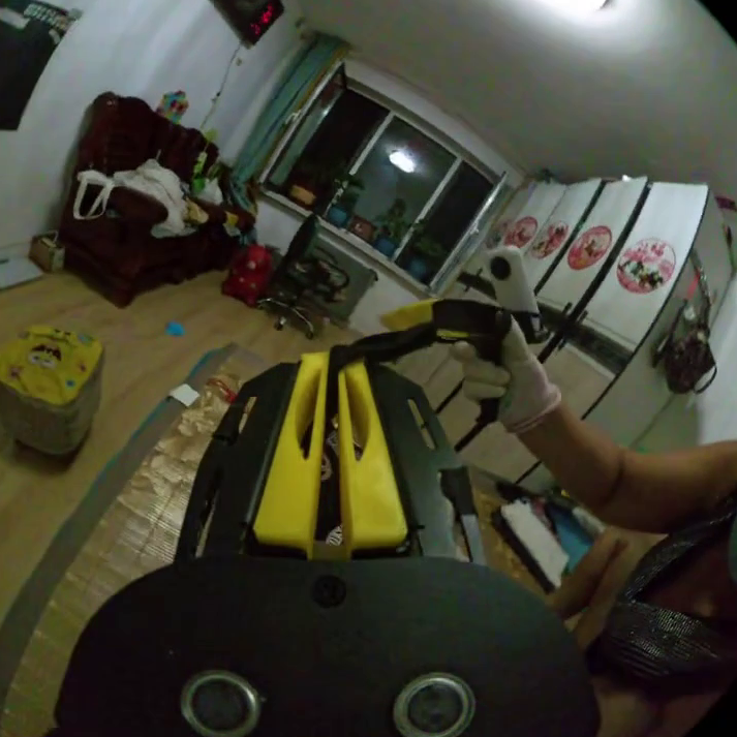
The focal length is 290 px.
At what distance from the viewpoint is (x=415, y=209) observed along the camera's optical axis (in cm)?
319.0

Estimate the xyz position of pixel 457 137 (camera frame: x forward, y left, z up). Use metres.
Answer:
(2.738, -1.126, 2.690)

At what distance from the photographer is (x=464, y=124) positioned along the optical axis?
2.651 metres

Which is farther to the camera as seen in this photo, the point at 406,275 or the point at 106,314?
the point at 406,275

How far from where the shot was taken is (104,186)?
966 mm

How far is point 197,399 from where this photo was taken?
1.967 ft

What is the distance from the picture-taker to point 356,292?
334.9cm

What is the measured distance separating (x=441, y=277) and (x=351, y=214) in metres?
1.312

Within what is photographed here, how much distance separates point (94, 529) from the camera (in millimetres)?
255

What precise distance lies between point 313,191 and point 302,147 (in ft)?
1.837

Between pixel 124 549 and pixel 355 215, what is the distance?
3604 mm

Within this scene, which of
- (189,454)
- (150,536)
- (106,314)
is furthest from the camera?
(106,314)

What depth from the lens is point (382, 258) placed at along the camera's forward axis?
3.282 m

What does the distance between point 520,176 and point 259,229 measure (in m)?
3.261

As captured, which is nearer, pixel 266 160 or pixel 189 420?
pixel 189 420

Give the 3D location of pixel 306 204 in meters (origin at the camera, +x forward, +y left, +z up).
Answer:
(3.067, 0.689, 1.951)

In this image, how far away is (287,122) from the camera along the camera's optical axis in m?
2.464
